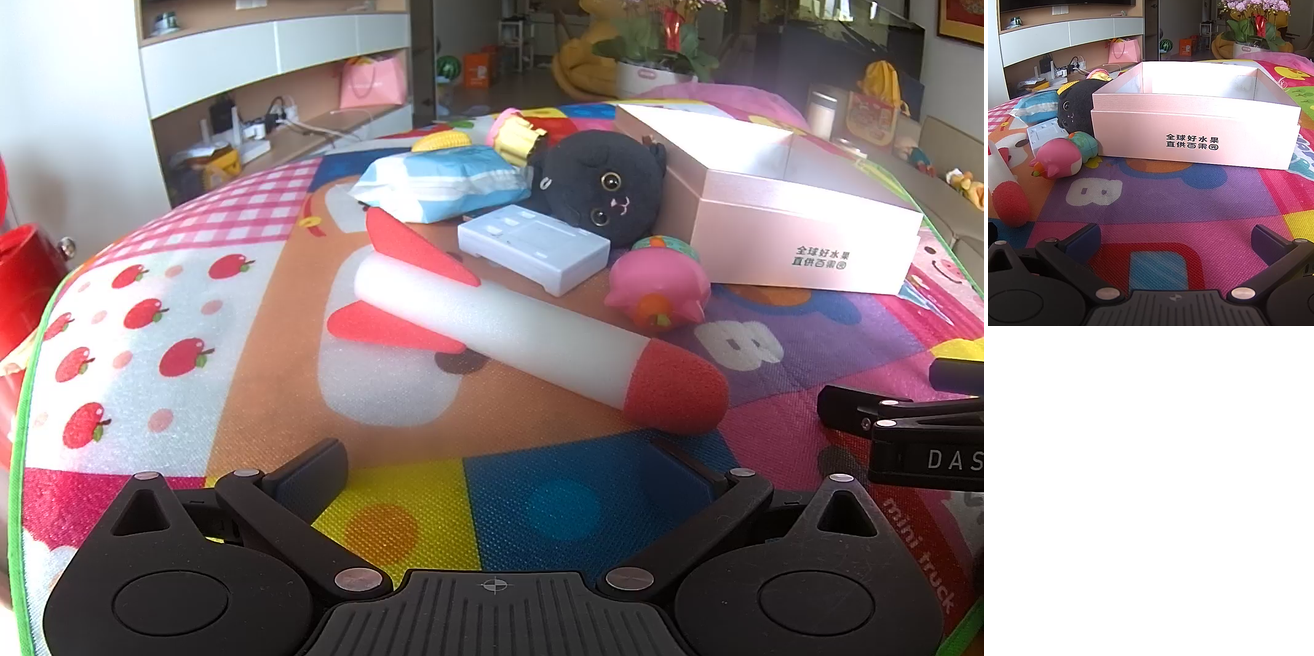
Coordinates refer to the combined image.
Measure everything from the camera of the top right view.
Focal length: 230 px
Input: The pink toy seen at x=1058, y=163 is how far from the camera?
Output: about 19.5 centimetres
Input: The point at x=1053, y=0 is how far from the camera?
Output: about 123.3 centimetres
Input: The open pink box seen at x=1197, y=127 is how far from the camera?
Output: about 20.1 centimetres
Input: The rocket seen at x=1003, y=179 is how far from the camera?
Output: about 16.9 centimetres
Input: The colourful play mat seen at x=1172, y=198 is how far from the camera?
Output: about 18.5 centimetres
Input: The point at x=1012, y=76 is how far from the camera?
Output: about 131.3 centimetres
